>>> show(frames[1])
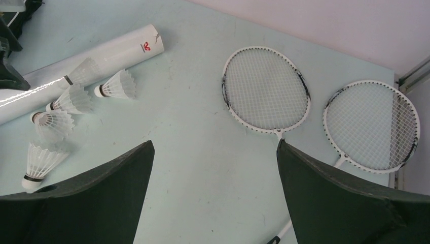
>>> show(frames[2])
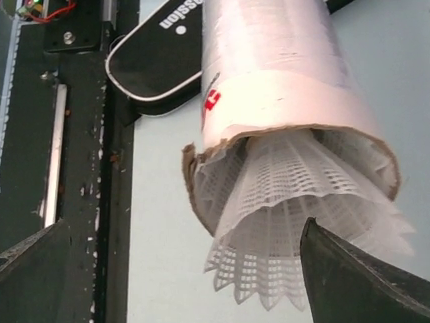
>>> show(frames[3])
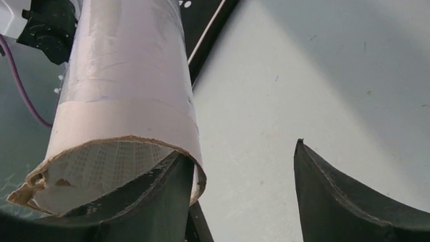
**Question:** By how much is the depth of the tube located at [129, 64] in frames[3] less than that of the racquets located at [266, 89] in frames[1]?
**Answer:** 36.6 cm

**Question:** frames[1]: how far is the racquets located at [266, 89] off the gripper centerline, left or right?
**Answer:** Right by 11.6 cm

